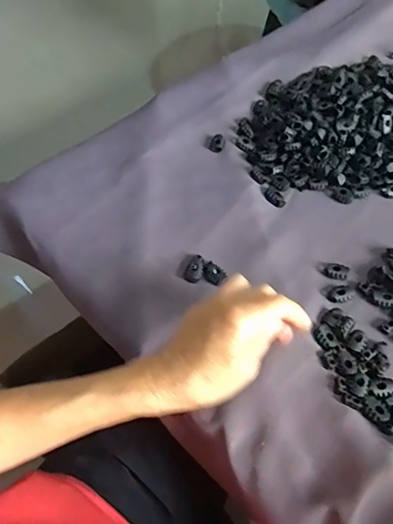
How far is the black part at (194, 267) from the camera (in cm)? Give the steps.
Edges: (192, 255), (192, 283)
Physical size ≈ 2.8 cm
Size in pixels = 283 − 255 = 28 px
Focal length ≈ 460 px
Depth = focal length × physical size ÷ size in pixels = 460 × 2.8 ÷ 28 = 46.0 cm
